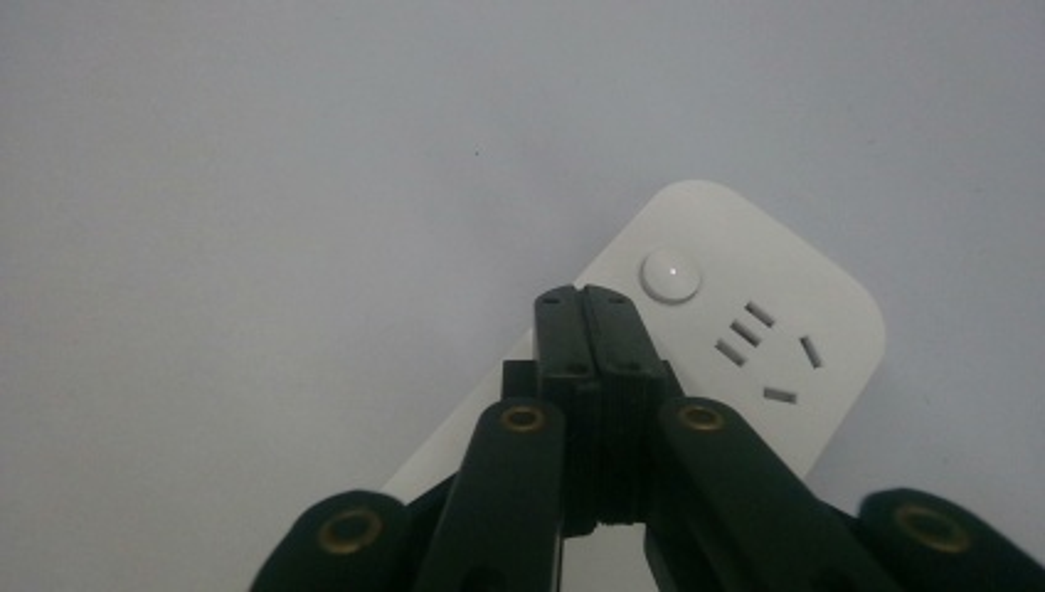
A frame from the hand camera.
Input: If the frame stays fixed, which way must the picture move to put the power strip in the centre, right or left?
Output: left
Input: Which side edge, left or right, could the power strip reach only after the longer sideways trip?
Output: left
